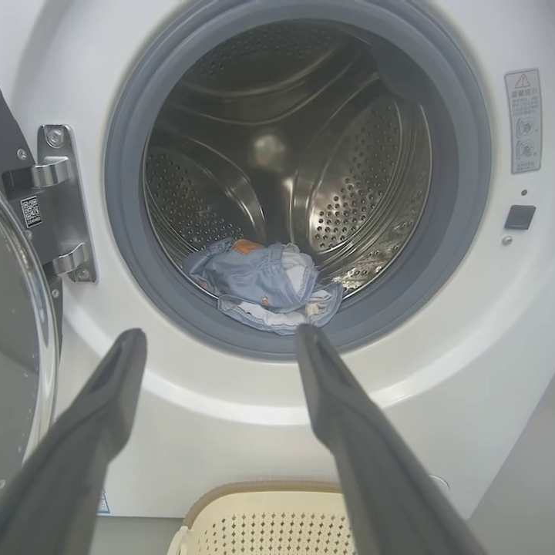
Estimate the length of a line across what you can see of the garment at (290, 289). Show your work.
Real size: about 18.5 cm
Opposite edges: (194, 280), (342, 294)
Size in the image = sqrt((342 - 194)^2 + (294 - 280)^2) = 149 px
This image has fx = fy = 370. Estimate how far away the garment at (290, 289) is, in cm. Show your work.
Distance from the camera = focal length * real size / size in the image = 370 * 18.5 / 149 = 45.9 cm
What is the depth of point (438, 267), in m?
0.36
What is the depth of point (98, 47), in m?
0.28
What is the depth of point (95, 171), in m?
0.33
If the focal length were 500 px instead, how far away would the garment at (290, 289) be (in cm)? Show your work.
Distance from the camera = focal length * real size / size in the image = 500 * 18.5 / 149 = 62.1 cm
